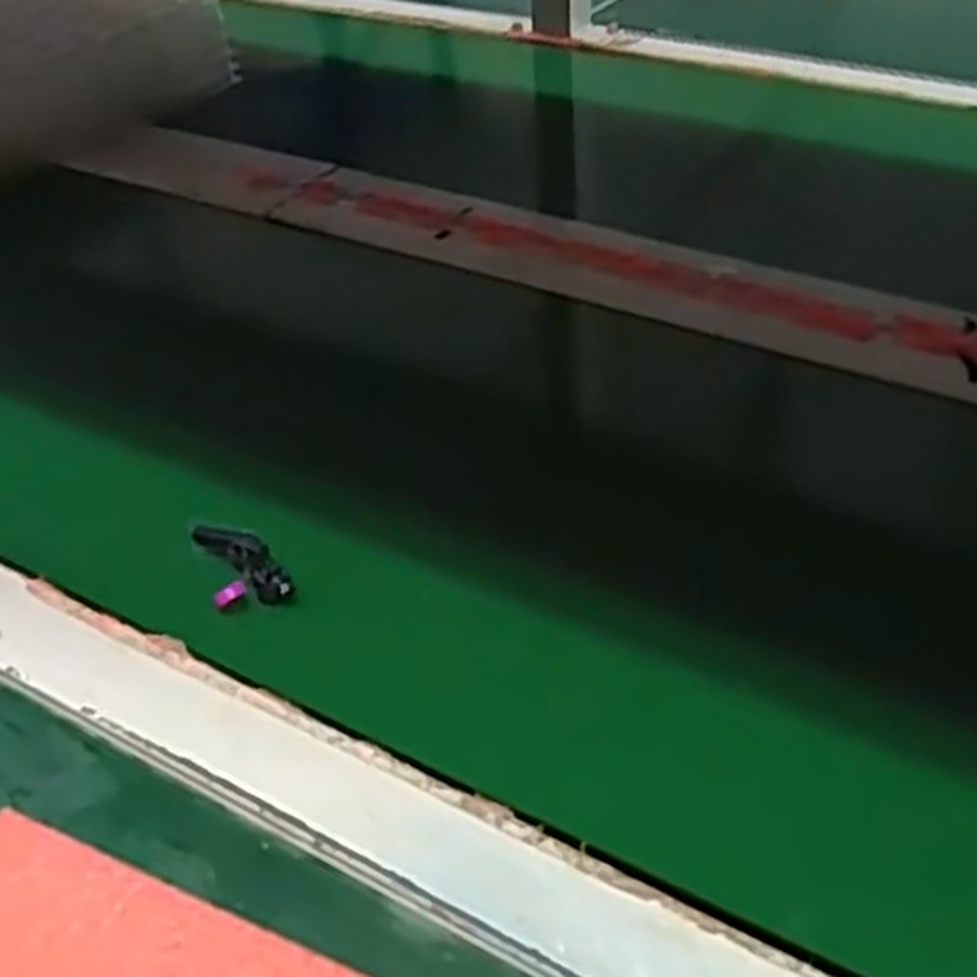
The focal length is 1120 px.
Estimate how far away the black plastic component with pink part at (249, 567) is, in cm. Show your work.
Edges: (192, 528), (293, 598)
Actual size ~ 4.9 cm
Size in pixels = sqrt((293 - 192)**2 + (598 - 528)**2) = 123 px
Distance = focal length * actual size / size in pixels = 1120 * 4.9 / 123 = 44.6 cm
